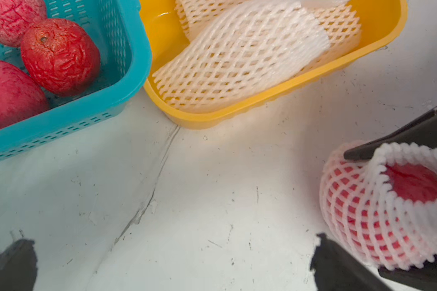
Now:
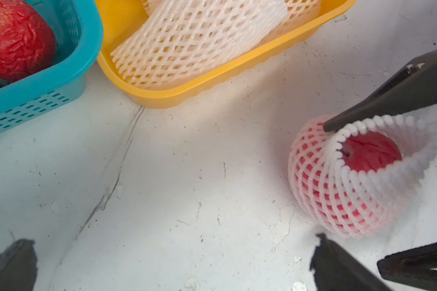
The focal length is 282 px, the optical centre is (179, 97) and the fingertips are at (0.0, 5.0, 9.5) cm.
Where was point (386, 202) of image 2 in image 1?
[430, 237]
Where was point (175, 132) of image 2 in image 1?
[209, 153]
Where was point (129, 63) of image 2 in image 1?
[170, 85]
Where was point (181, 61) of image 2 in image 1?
[221, 86]
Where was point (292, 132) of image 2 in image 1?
[325, 159]
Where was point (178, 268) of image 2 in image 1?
[208, 289]
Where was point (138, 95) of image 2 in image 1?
[177, 116]
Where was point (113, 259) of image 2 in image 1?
[145, 273]
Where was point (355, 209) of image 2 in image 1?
[396, 240]
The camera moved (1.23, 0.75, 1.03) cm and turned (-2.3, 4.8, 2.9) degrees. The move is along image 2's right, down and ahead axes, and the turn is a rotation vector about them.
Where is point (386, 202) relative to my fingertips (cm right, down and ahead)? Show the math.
In image 1: (430, 237)
Lens distortion: small
With the camera's turn undone = (430, 237) rotated by (2.3, -4.8, -2.9) degrees = (393, 203)
Disparity in x = 393 - 386 = 7 px, too small to triangulate
Depth ≈ 18.3 cm
Right of the camera ≈ 13.5 cm
Down from the camera ≈ 6.4 cm
From the fingertips = (right, down, depth) - fingertips = (13.5, 6.4, 18.3) - (0.0, 5.0, 9.5) = (13.5, 1.4, 8.8) cm
Between the fingers? no
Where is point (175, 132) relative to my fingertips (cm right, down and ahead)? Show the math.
In image 1: (209, 153)
Lens distortion: small
With the camera's turn undone = (209, 153) rotated by (2.3, -4.8, -2.9) degrees = (188, 140)
Disparity in x = 188 - 175 = 13 px
Pixels from centre = 188 - 179 = 9 px
Depth = (focal length · move right - pixels from centre · move ahead) / disparity = (282 · 1.23 - 9 · 1.03) / 13 = (346.86 - 9.27) / 13 = 337.59 / 13 = 26.0 cm
Right of the camera ≈ -0.4 cm
Down from the camera ≈ 3.0 cm
From the fingertips = (right, down, depth) - fingertips = (-0.4, 3.0, 26.0) - (0.0, 5.0, 9.5) = (-0.4, -2.0, 16.5) cm
Between the fingers? no
